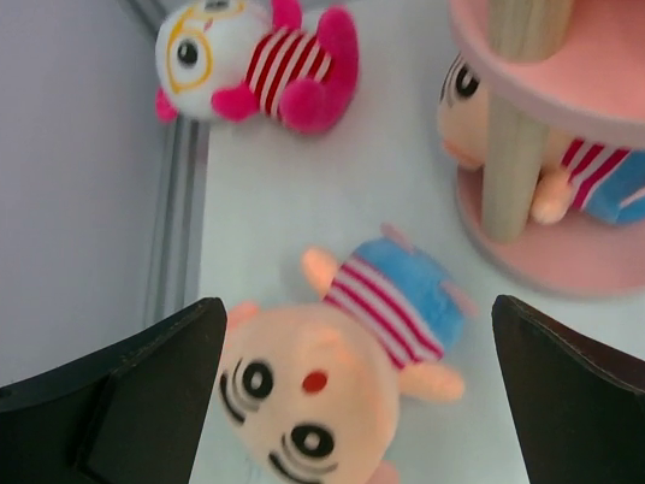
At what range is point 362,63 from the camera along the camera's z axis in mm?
460

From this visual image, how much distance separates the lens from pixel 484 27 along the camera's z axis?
0.605ft

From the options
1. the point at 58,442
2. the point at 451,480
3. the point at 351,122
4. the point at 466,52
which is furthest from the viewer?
the point at 351,122

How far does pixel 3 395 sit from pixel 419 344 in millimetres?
232

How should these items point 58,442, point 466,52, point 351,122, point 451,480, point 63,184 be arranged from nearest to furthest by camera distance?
1. point 58,442
2. point 466,52
3. point 451,480
4. point 63,184
5. point 351,122

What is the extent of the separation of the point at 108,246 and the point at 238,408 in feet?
0.781

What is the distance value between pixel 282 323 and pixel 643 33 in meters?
0.216

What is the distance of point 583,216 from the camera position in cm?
30.7

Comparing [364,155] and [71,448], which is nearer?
[71,448]

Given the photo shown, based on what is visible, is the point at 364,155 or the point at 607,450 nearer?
the point at 607,450

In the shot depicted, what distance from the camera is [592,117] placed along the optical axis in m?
0.163

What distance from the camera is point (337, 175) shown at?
41.1 centimetres

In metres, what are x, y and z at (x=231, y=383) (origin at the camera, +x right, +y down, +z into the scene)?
(-0.051, 0.080, 0.268)

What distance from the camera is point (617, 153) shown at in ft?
0.827

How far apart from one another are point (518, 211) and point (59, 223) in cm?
34.0

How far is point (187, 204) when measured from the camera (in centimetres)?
46.8

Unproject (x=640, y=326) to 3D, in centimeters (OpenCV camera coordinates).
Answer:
(21.2, 5.6, 29.6)

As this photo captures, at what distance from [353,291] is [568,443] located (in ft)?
0.665

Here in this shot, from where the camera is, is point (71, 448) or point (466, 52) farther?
point (466, 52)

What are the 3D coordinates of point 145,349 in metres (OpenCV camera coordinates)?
(-0.038, 0.023, 0.102)

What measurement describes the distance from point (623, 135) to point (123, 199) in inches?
16.55

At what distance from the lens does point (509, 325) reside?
0.421ft

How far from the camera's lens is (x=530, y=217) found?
315 mm
